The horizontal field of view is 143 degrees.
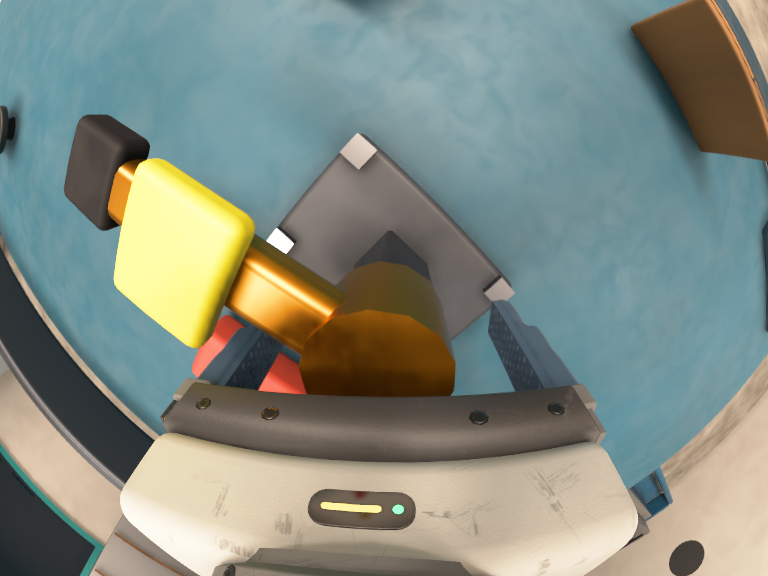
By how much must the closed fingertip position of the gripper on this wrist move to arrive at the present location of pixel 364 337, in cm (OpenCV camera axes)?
(-0.8, -0.2, -7.3)

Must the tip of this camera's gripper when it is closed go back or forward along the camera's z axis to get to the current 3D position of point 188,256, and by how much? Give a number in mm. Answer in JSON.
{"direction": "back", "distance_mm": 90}

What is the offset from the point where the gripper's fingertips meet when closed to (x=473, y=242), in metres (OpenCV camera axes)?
(0.057, -0.046, 0.033)

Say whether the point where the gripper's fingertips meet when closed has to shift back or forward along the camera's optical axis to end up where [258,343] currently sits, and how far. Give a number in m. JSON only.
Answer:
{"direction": "back", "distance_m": 0.037}

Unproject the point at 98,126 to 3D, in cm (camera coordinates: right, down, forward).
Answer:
(-10.9, -6.2, 7.0)

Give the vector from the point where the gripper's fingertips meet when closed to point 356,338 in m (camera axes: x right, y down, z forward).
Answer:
(-0.010, -0.001, -0.072)

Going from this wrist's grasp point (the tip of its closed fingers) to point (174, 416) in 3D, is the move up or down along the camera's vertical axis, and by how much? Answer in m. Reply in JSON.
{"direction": "down", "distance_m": 0.018}

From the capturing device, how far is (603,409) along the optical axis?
26.9 cm

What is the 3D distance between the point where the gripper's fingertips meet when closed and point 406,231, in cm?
6.2

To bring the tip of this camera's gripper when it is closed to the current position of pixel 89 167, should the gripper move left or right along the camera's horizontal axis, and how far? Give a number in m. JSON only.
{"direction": "left", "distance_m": 0.116}

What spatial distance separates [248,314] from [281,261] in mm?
21

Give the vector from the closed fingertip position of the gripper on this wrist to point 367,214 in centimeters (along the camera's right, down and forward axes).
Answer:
(-1.2, -6.3, 2.8)

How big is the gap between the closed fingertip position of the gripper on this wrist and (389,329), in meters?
0.074

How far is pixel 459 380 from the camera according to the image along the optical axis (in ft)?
0.844

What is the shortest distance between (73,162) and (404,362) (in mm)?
155

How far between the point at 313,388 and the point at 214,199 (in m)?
0.068

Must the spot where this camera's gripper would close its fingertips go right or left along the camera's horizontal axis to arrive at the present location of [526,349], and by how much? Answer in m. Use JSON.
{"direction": "right", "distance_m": 0.055}

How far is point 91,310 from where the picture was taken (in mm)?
264

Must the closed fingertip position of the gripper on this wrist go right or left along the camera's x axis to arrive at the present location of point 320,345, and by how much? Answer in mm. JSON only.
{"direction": "left", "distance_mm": 21}

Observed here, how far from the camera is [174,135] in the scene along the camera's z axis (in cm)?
18.7
